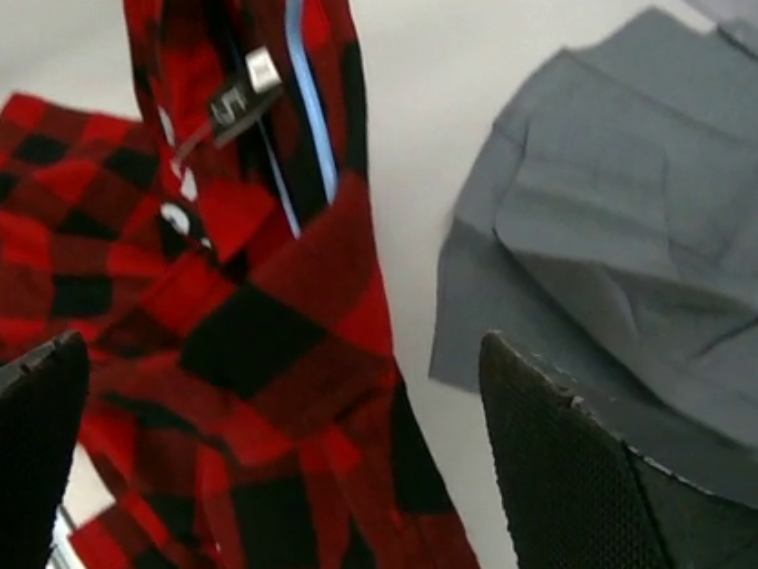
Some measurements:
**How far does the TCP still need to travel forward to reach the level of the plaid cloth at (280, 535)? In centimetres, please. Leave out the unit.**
1.7

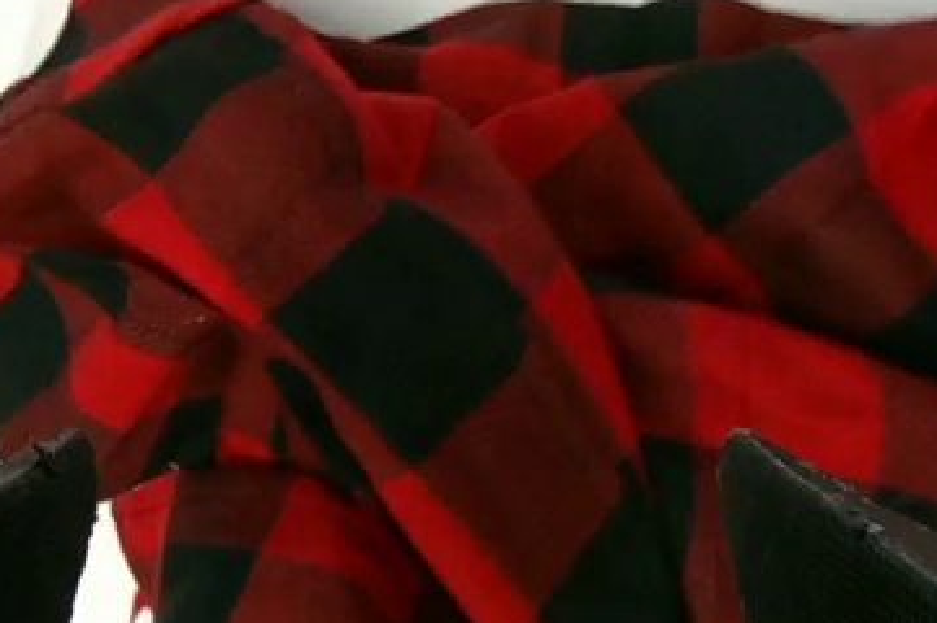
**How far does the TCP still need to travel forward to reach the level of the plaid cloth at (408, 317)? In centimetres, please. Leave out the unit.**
3.9

